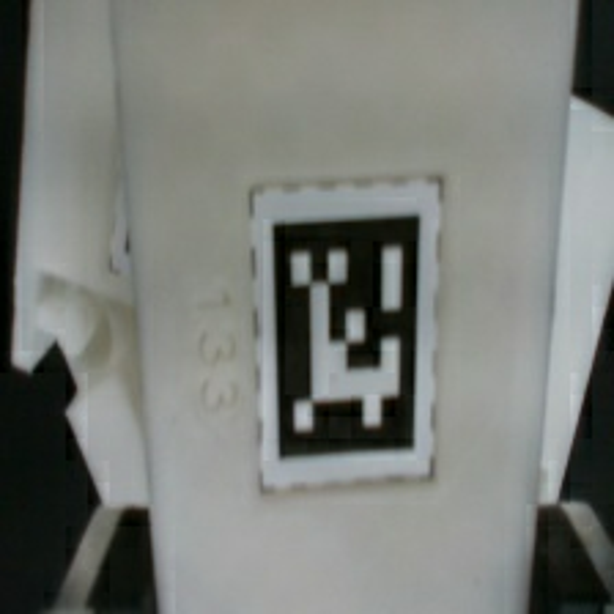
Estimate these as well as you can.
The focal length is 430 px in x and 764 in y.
### How much distance separates the camera from the surface at (12, 91)? In millimetres, please. Reply in plain English.
It's roughly 193 millimetres from the lens.

